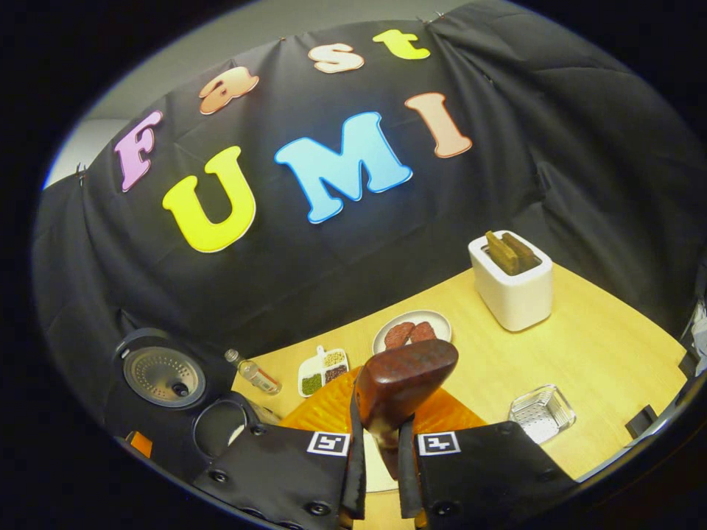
est. distance the spoon located at (406, 383) to the surface at (545, 285): 45.2 centimeters
the spoon located at (406, 383) distance to camera: 6.7 centimeters
the little bottle located at (252, 372) depth (from camera): 54.4 centimeters
deeper object, the white toaster located at (513, 288) vs the plate located at (433, 321): The plate
measured depth of the surface at (545, 285): 34.9 centimeters
the surface at (257, 191) distance to camera: 66.5 centimeters
Distance (the little bottle located at (252, 372), the white toaster located at (513, 288)): 66.6 centimeters
